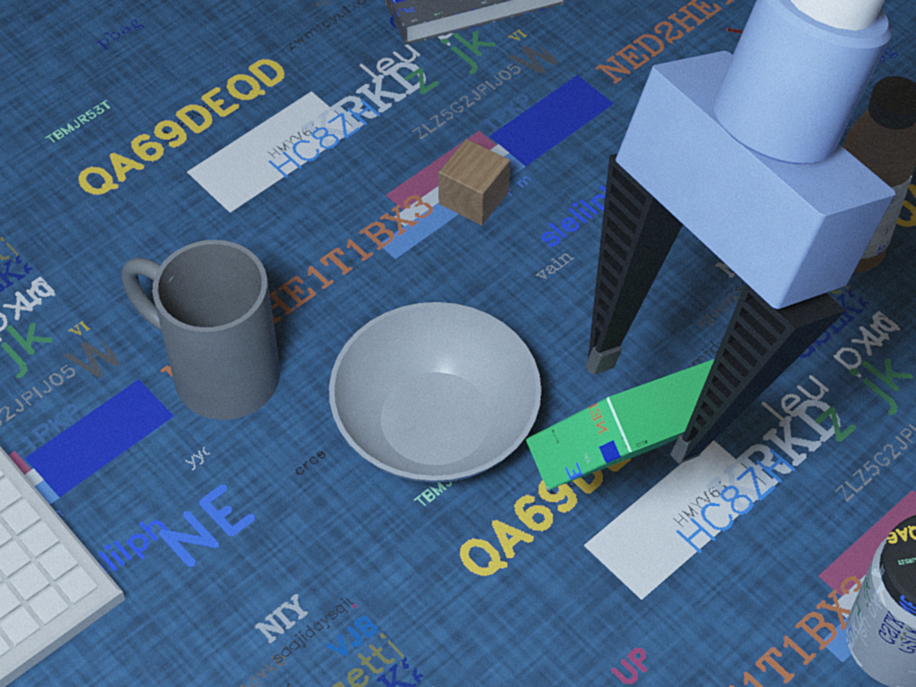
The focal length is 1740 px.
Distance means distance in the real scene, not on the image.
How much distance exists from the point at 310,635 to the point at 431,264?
267mm

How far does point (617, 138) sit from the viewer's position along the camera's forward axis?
3.870ft

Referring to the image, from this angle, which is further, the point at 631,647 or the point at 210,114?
the point at 210,114

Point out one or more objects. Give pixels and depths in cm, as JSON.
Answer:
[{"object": "block", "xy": [473, 182], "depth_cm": 111.4}, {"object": "bowl", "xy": [435, 392], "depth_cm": 105.9}]

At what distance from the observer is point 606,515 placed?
101.6 centimetres

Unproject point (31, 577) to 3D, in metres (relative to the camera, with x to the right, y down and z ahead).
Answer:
(-0.238, 0.131, 0.974)

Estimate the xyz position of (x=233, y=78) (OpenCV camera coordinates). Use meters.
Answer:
(-0.155, -0.184, 1.209)

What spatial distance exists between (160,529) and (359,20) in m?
0.42

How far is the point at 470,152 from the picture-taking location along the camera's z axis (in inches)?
44.40

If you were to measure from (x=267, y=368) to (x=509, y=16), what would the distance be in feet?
1.17

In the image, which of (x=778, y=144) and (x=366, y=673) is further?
(x=366, y=673)

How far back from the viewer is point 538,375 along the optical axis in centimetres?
102.7

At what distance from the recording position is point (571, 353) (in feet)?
3.54

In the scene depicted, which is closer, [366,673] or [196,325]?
[366,673]

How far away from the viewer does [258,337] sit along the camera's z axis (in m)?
1.00

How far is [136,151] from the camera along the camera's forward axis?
3.843ft

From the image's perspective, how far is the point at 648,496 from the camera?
1024 mm

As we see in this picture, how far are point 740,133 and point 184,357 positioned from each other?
379 mm
